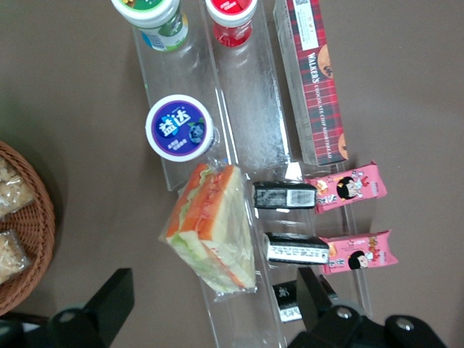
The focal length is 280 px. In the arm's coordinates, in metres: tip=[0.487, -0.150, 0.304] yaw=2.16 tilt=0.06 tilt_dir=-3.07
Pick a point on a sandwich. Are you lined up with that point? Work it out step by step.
Sandwich: pixel (208, 226)
Where the gripper would land: (220, 239)
Gap right in the picture ≈ -0.008 m
Gap up in the picture ≈ 0.009 m
Picture right, in the arm's axes = (cos(yaw), sin(yaw)) = (cos(2.16), sin(2.16)) = (-0.556, 0.831)
Picture up, in the arm's axes = (-sin(yaw), cos(yaw)) = (-0.831, -0.556)
Move = gap right × picture right + gap up × picture up = -0.008 × (-0.556, 0.831) + 0.009 × (-0.831, -0.556) = (-0.003, -0.012) m
Target = tip + move = (0.487, -0.150) + (-0.003, -0.012) = (0.484, -0.162) m
Length of the move = √((-0.003)² + (-0.012)²) = 0.012 m
Lined up (within 0.02 m)? 0.012 < 0.02, so yes
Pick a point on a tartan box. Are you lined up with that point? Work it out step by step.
Tartan box: pixel (299, 17)
Where the gripper would land: (220, 239)
Gap right in the picture ≈ 0.097 m
Gap up in the picture ≈ 0.230 m
Picture right, in the arm's axes = (cos(yaw), sin(yaw)) = (cos(2.16), sin(2.16)) = (-0.556, 0.831)
Picture up, in the arm's axes = (-sin(yaw), cos(yaw)) = (-0.831, -0.556)
Move = gap right × picture right + gap up × picture up = 0.097 × (-0.556, 0.831) + 0.230 × (-0.831, -0.556) = (-0.245, -0.047) m
Target = tip + move = (0.487, -0.150) + (-0.245, -0.047) = (0.242, -0.197) m
Length of the move = √((-0.245)² + (-0.047)²) = 0.249 m
Lined up (within 0.02 m)? 0.249 ≥ 0.02, so no
